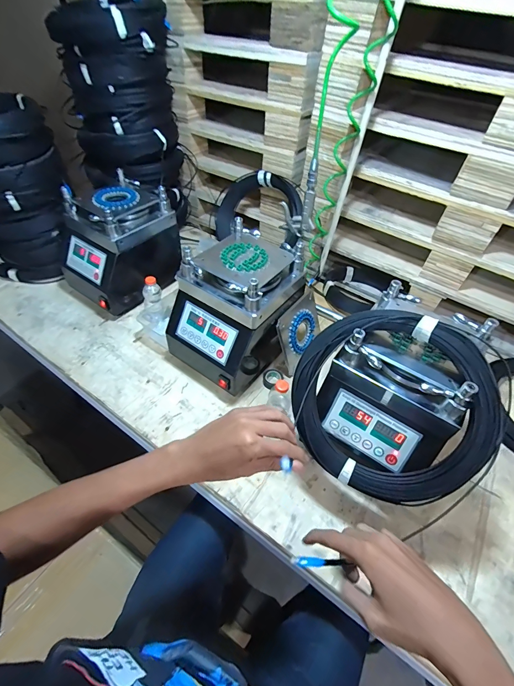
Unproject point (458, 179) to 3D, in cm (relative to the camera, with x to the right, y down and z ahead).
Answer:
(50.6, -41.0, 80.8)

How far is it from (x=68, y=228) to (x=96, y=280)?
0.181m

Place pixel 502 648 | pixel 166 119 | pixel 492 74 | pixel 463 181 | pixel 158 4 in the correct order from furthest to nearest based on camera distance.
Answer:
pixel 166 119, pixel 158 4, pixel 463 181, pixel 492 74, pixel 502 648

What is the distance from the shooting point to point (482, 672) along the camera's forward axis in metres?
0.252

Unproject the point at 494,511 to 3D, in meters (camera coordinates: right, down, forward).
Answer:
(0.463, 0.327, 0.626)

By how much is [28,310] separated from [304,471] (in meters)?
0.886

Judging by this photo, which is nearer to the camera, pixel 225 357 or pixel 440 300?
pixel 225 357

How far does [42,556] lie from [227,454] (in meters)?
0.228

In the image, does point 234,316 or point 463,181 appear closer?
point 234,316

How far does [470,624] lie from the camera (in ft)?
0.887

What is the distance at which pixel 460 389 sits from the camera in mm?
472

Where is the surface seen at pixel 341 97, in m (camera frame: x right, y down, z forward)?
(0.231, -0.670, 0.878)

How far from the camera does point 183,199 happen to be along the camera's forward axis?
122.9 cm

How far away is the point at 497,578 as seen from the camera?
0.552 meters

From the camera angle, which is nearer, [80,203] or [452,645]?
[452,645]

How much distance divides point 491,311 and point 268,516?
81.9 centimetres

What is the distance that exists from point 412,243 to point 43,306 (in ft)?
3.642

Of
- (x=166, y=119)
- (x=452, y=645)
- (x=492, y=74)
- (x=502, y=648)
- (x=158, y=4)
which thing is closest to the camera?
(x=452, y=645)

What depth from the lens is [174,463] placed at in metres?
0.383

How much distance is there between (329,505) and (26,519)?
49.5 centimetres

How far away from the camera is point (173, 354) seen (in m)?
0.836

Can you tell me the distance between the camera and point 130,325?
3.016ft

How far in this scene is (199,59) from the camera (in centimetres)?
111.4
